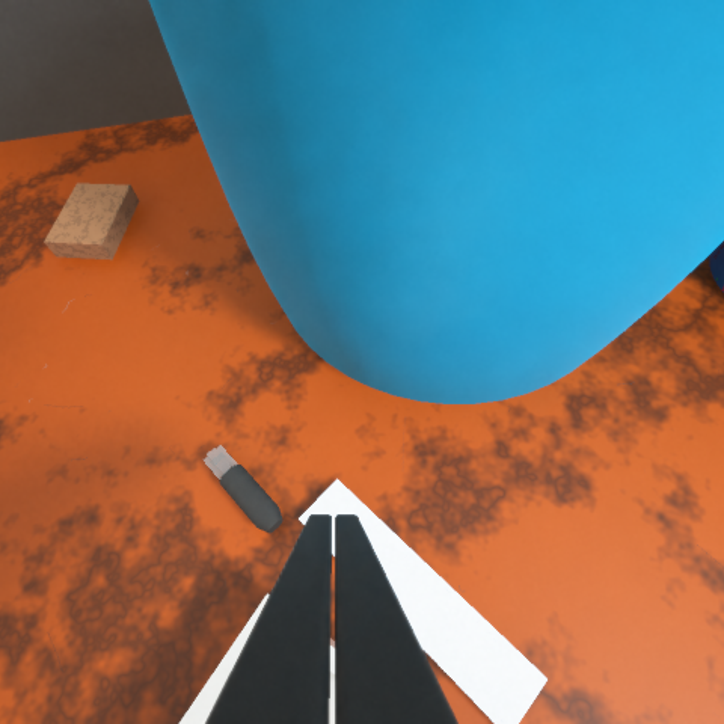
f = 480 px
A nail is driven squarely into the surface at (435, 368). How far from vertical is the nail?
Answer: 83°
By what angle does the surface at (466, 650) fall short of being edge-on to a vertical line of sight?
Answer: 90°
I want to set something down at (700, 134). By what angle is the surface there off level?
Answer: 89°
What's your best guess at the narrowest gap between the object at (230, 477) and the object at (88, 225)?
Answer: 16.9cm
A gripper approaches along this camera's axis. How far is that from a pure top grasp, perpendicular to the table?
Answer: 30°
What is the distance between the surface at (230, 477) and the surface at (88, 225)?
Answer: 21.1cm
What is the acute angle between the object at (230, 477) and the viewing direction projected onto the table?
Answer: 43°
